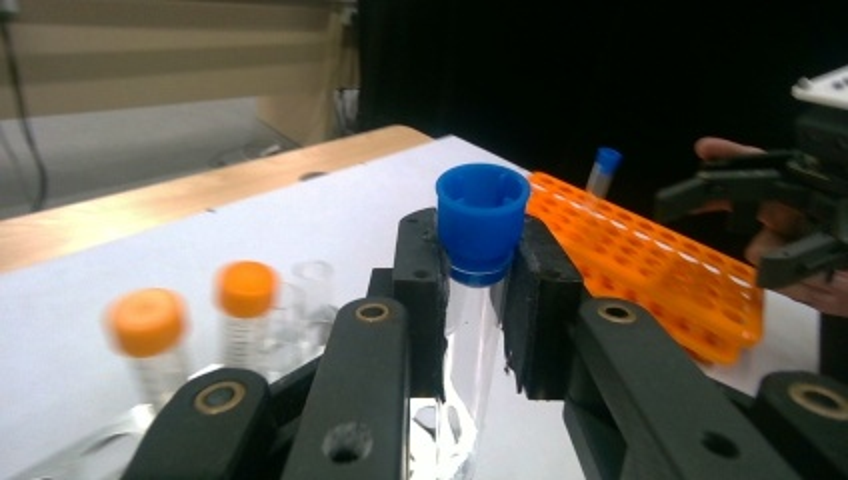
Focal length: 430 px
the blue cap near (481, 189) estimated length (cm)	3
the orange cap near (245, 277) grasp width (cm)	2
